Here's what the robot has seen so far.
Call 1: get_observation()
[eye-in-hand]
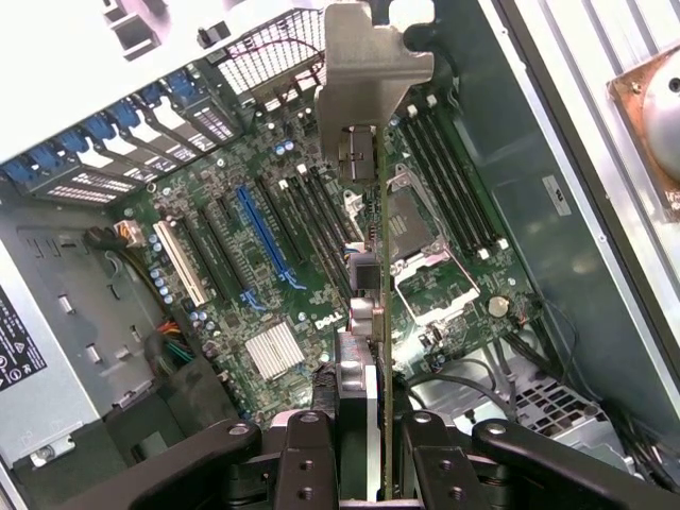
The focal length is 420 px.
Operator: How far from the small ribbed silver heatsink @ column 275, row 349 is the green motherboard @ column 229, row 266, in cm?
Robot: Approx. 9.1 cm.
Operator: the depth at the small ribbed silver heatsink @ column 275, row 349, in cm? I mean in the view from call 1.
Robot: Approx. 39.9 cm.
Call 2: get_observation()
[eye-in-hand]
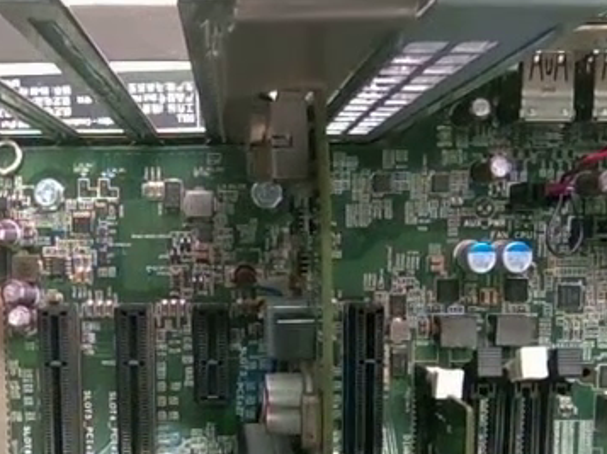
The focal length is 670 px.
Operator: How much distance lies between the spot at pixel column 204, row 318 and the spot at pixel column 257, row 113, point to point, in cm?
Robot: Approx. 6.7 cm.
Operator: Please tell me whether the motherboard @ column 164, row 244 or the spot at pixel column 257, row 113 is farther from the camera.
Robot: The motherboard @ column 164, row 244.
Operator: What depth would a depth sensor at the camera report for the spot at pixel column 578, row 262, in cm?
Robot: Approx. 19.0 cm.
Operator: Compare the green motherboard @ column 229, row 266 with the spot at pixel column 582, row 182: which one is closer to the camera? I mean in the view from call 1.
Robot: The spot at pixel column 582, row 182.
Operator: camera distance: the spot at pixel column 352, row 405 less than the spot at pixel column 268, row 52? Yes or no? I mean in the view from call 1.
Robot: Yes.
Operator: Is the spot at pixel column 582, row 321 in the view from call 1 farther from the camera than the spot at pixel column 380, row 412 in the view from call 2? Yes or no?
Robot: Yes.
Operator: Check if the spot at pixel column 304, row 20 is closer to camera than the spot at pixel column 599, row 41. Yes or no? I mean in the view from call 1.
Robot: Yes.
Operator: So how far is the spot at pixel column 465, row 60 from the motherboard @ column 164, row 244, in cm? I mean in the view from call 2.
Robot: Approx. 10.2 cm.
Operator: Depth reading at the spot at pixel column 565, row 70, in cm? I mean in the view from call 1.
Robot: Approx. 41.2 cm.
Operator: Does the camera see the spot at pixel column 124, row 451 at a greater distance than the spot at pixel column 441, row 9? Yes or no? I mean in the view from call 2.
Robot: Yes.
